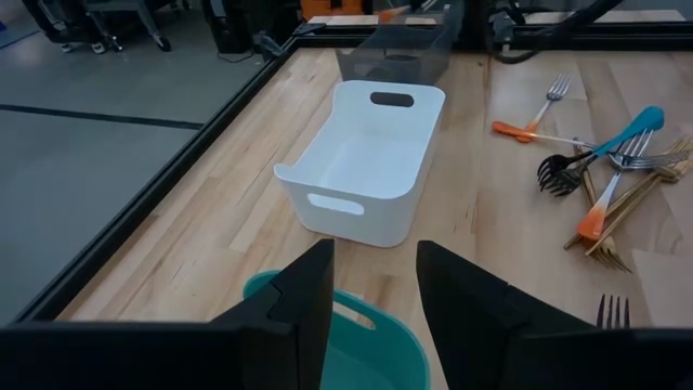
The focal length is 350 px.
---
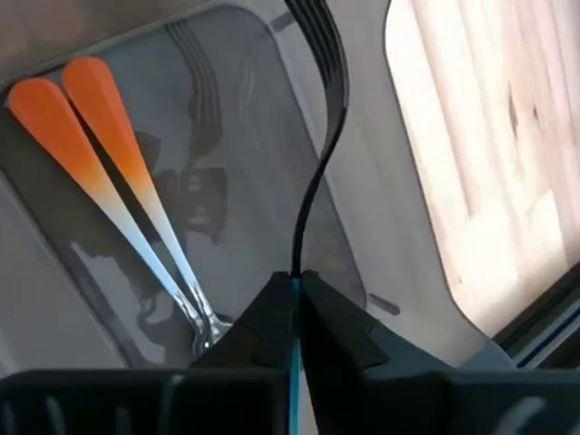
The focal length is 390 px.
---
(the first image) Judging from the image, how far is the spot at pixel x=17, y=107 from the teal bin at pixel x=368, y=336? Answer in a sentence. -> The spot at pixel x=17, y=107 and the teal bin at pixel x=368, y=336 sit about 391.5 cm from each other.
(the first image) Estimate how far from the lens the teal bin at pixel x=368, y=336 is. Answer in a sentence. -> Looking through the camera, the teal bin at pixel x=368, y=336 is about 25.1 cm away.
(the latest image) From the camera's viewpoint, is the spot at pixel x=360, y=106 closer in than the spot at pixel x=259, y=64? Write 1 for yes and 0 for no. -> 0
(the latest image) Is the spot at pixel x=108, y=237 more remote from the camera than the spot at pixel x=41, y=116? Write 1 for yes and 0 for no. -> 1
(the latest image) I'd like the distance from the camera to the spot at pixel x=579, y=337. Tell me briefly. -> The spot at pixel x=579, y=337 sits 30.4 cm from the camera.
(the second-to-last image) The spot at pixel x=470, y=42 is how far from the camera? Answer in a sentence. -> The range from the camera to the spot at pixel x=470, y=42 is 64.8 cm.
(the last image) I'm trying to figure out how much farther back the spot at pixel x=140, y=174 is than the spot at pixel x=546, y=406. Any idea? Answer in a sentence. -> From the viewpoint, the spot at pixel x=140, y=174 is farther than the spot at pixel x=546, y=406 by approximately 11.6 cm.
